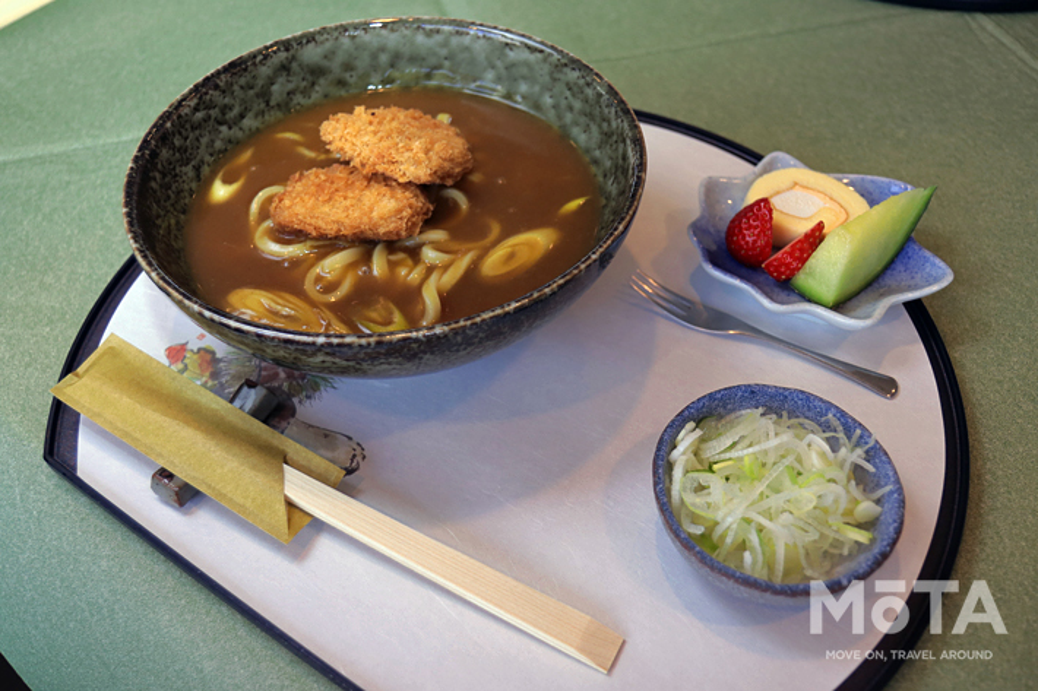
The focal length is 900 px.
Answer this for the image: the small blue ceramic dish at pixel (x=785, y=298) closer to the camera than the wooden chopstick at pixel (x=458, y=573)?
no
From where this photo was taken, how far away is the surface at (x=57, y=177), in centimeters? No need to be exact.
About 49cm from the camera.
Work out how far the silver fork at pixel (x=741, y=327) is from the camera's viewpoint. In centimeters, please. No need to be exact.
Somewhere near 37cm.
Where along the depth axis is the surface at (x=791, y=215), counting from the camera, in centimeters? No need to be exact.
Estimated at 41cm.
Tell me how far it is between the wooden chopstick at pixel (x=458, y=573) and the silver fork at pixel (x=741, y=327). In centimeters, please. No need to be exact.
Somewhere around 16cm.
